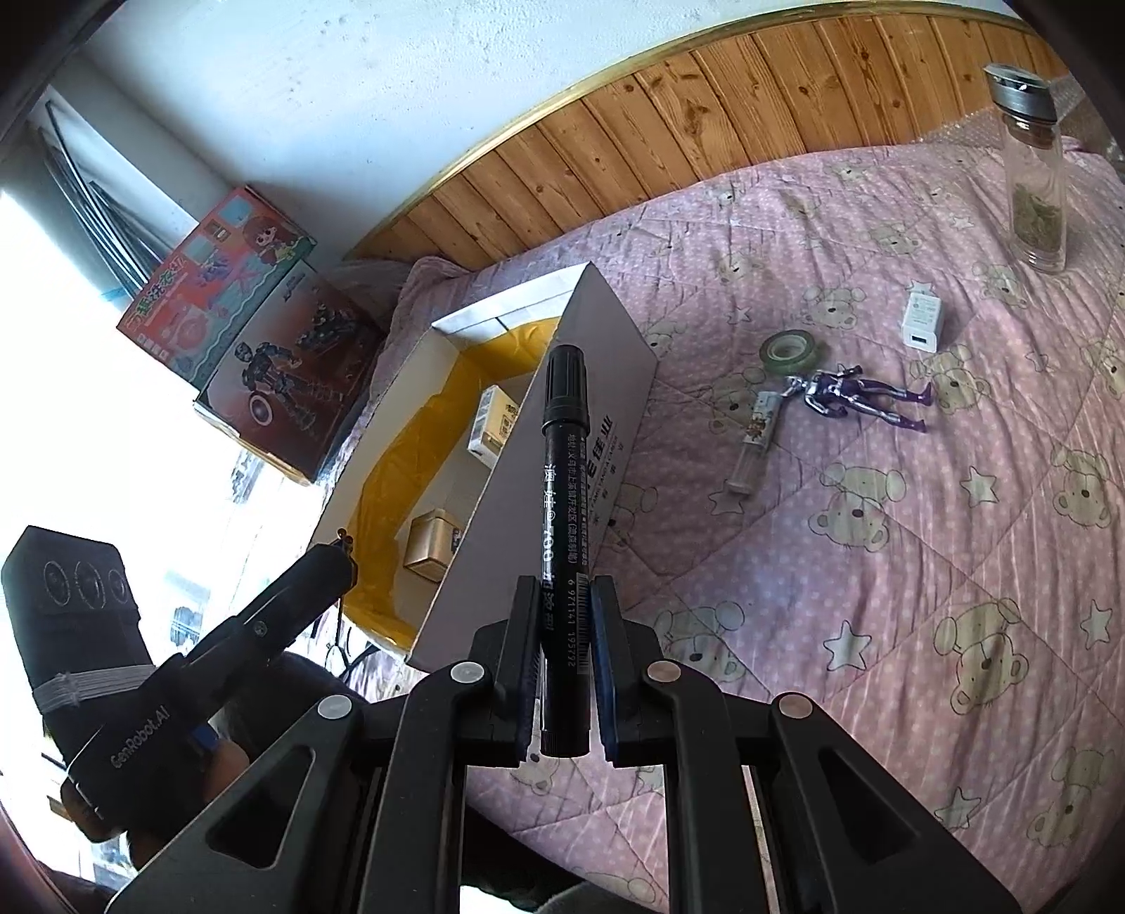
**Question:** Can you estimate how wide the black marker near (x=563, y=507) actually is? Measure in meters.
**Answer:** Roughly 0.013 meters.

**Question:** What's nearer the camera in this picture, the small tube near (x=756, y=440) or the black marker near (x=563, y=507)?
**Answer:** The black marker.

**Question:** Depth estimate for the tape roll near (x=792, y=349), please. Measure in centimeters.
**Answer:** Roughly 29.0 centimeters.

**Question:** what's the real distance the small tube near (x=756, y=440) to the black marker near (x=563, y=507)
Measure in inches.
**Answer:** Roughly 7.9 inches.

